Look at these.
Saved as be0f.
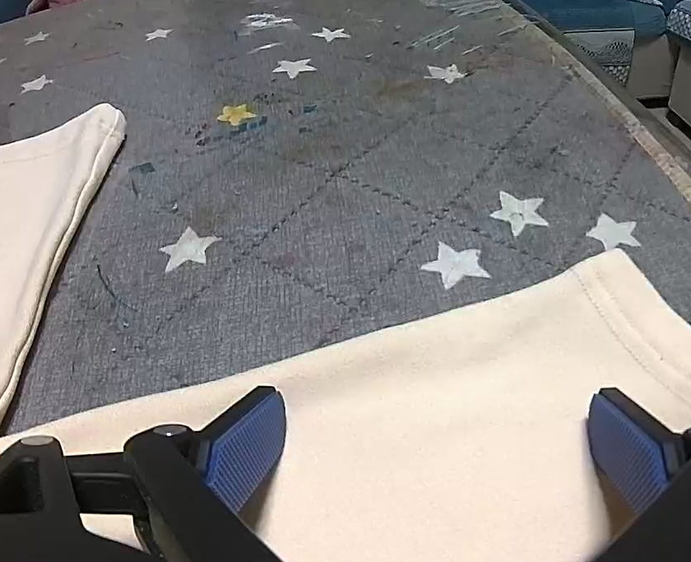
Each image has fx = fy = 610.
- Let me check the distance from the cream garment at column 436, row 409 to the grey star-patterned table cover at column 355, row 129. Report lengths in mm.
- ~164 mm
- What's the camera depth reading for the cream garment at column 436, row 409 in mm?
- ~161 mm
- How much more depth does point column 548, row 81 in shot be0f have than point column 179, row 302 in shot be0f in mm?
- ~98 mm
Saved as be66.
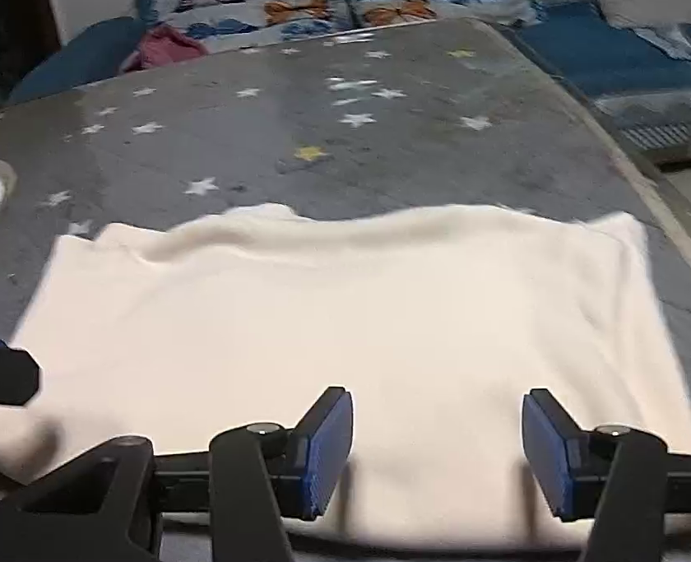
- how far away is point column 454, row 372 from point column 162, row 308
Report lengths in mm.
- ~127 mm
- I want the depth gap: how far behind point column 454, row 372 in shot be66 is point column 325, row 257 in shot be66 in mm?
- ~70 mm
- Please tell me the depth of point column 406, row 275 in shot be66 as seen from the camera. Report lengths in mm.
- ~245 mm
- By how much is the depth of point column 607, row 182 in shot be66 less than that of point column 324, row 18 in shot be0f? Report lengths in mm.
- 85 mm
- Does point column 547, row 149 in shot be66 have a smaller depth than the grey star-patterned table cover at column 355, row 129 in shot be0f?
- no
